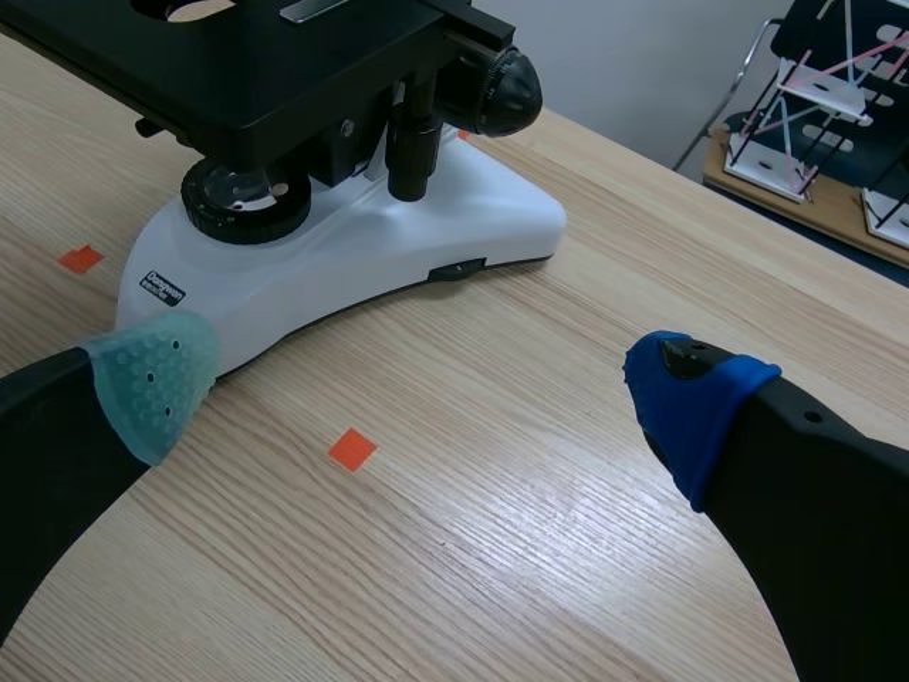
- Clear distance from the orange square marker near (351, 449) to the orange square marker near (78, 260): 19.6 cm
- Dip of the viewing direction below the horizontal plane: 55 deg
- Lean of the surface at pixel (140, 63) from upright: 88 deg
